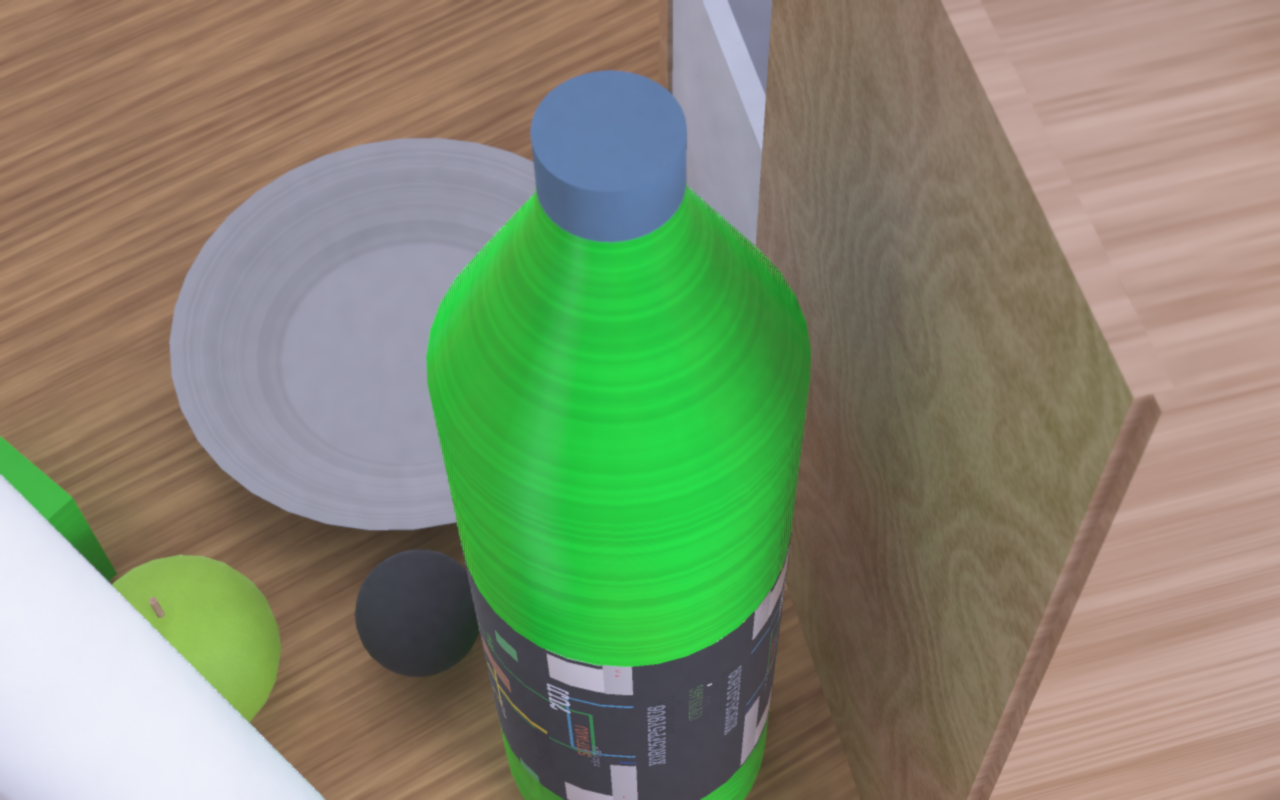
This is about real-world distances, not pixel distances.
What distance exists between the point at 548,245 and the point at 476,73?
0.420m

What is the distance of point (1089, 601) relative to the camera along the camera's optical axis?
35.9cm

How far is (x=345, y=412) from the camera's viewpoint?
67.6 centimetres

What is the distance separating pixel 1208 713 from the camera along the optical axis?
0.444 m

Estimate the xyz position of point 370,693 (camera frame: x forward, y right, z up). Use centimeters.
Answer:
(62.1, -9.2, -10.0)

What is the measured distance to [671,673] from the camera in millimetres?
466

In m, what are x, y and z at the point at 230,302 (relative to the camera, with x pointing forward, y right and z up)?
(0.689, -0.155, 0.037)

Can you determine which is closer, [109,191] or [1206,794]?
[1206,794]

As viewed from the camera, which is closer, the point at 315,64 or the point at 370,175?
the point at 370,175

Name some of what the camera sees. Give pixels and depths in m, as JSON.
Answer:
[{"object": "bottle", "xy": [623, 459], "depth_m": 0.384}, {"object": "plate", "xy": [338, 326], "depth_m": 0.696}]

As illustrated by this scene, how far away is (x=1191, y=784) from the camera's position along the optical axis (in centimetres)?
49.5

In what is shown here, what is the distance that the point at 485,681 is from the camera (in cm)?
62.3

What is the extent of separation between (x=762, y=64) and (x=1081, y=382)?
1.301 ft

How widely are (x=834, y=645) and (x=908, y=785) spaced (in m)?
0.068

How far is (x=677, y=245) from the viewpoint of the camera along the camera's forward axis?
36.5 centimetres

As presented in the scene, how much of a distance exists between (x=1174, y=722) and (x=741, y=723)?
0.134m

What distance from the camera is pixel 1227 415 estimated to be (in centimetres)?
30.3

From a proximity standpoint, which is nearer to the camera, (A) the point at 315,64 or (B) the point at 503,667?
(B) the point at 503,667
